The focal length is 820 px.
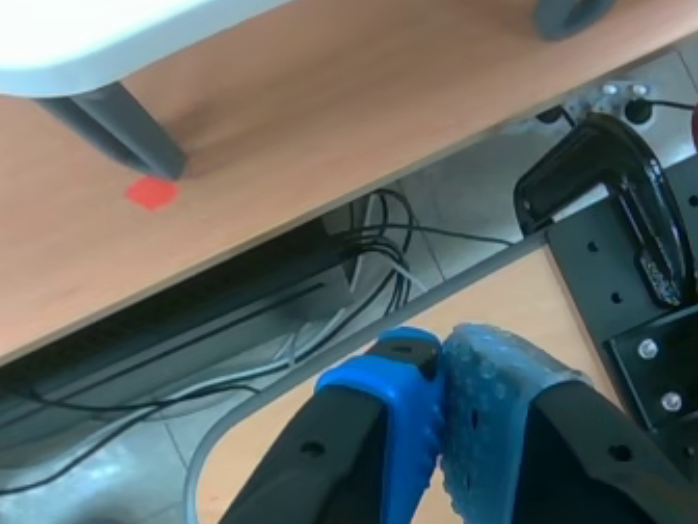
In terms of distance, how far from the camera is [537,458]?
0.10 m

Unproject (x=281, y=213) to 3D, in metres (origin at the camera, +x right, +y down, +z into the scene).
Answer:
(-0.037, -0.027, 0.464)

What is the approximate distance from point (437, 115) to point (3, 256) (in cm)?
25.6

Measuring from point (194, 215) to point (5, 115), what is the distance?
0.12m

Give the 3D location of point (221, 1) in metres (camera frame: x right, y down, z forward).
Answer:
(-0.037, -0.076, 0.249)

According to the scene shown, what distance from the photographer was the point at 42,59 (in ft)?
0.80

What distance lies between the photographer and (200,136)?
46.9 centimetres

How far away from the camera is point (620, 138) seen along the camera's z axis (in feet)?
1.41

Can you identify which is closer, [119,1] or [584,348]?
[119,1]

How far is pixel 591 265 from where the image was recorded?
43.9cm

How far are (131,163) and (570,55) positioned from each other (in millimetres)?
251

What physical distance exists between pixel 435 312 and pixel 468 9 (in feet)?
0.57

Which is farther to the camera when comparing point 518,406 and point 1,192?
point 1,192

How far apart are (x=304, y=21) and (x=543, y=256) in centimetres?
18.9

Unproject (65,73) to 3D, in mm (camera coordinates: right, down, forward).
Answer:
(-85, -56, 251)

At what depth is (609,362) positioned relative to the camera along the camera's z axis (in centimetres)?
43.1

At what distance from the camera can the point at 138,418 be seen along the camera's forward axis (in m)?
1.13

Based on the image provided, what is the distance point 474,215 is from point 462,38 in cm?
68.1

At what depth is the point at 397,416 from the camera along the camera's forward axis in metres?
0.11

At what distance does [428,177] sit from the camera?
1.15 meters

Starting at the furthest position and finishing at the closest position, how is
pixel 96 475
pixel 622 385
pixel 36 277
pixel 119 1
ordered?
pixel 96 475, pixel 36 277, pixel 622 385, pixel 119 1

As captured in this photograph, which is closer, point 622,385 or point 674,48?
point 622,385

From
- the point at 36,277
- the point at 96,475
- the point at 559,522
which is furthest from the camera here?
the point at 96,475
